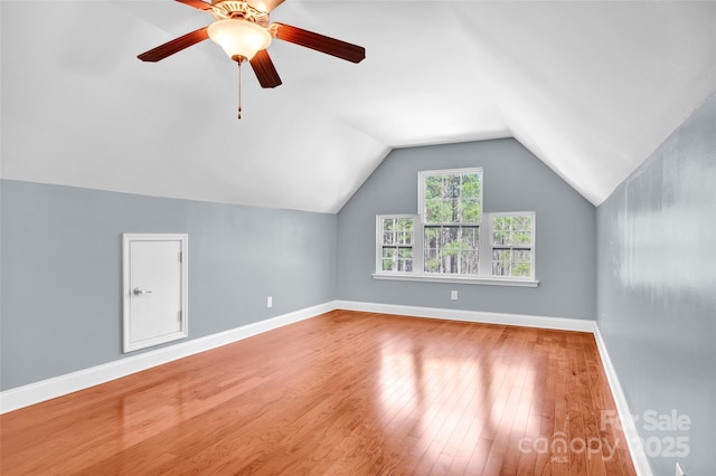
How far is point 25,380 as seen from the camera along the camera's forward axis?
10.2ft

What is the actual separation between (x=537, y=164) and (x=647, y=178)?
3.86 metres

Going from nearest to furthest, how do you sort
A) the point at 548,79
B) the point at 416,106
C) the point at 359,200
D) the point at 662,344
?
the point at 662,344 → the point at 548,79 → the point at 416,106 → the point at 359,200

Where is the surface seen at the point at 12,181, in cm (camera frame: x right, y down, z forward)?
(-258, -42, 304)

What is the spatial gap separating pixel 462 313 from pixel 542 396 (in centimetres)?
289

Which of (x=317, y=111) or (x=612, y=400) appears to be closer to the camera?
(x=612, y=400)

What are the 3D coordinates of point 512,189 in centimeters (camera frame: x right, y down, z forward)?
(226, -71, 592)

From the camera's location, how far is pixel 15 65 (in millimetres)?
2463

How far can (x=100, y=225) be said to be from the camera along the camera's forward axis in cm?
363

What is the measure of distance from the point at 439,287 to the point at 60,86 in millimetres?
5235

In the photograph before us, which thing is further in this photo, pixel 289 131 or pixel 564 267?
pixel 564 267

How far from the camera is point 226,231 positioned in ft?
16.5

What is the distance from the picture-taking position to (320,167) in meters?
5.69

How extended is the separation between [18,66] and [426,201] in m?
5.20

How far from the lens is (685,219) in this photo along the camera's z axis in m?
1.49

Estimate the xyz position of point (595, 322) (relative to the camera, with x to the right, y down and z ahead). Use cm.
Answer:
(310, 110, 530)

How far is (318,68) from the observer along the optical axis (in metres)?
3.48

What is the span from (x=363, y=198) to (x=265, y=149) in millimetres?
2663

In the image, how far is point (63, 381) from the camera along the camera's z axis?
11.0ft

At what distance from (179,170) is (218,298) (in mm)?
1645

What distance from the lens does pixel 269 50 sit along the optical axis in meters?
3.12

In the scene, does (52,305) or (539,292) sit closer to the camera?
(52,305)

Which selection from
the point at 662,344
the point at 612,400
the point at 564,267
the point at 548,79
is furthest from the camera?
the point at 564,267
